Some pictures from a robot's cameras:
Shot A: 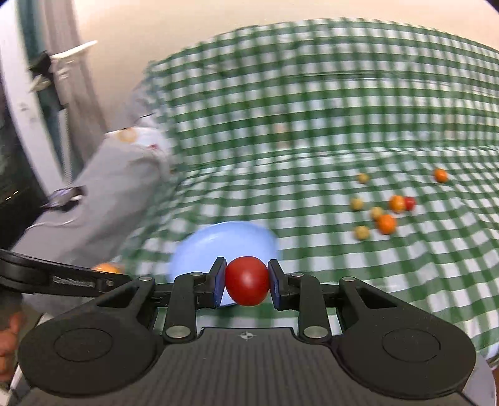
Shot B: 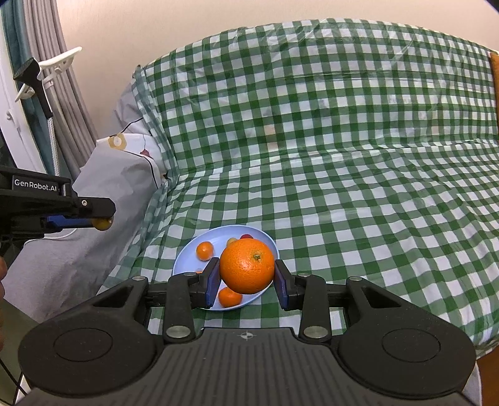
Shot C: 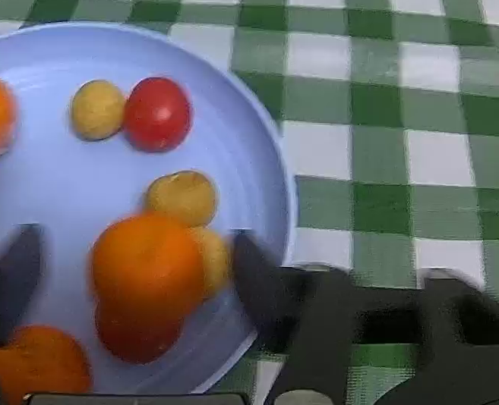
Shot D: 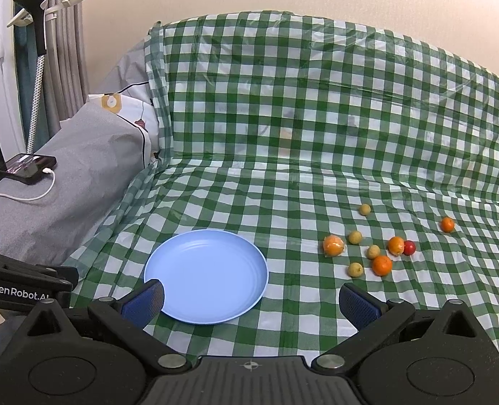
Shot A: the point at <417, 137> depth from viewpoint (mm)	583
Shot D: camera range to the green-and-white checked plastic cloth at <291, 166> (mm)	720
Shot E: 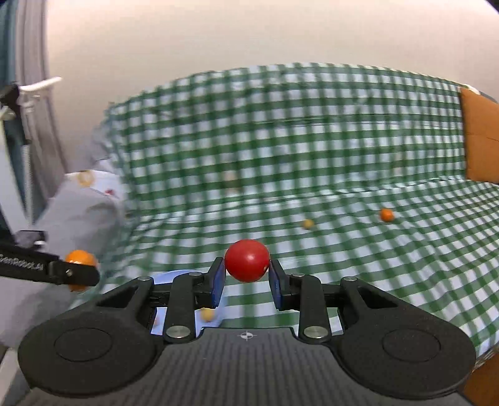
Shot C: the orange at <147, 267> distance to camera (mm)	180
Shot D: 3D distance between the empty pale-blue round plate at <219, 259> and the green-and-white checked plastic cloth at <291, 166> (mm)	370
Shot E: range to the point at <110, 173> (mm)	688
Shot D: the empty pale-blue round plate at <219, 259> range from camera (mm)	452
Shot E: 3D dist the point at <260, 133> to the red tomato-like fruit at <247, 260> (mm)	624
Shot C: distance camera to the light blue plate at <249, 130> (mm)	236
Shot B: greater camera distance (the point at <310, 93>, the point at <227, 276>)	point at <310, 93>
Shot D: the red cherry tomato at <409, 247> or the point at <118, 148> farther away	point at <118, 148>
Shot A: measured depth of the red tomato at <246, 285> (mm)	121
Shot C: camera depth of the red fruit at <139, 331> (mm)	186
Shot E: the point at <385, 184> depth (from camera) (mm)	719
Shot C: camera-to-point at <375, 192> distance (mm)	247
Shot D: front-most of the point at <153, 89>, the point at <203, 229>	point at <203, 229>
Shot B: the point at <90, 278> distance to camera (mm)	373
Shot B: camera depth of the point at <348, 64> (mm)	566
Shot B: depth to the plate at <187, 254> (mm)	449
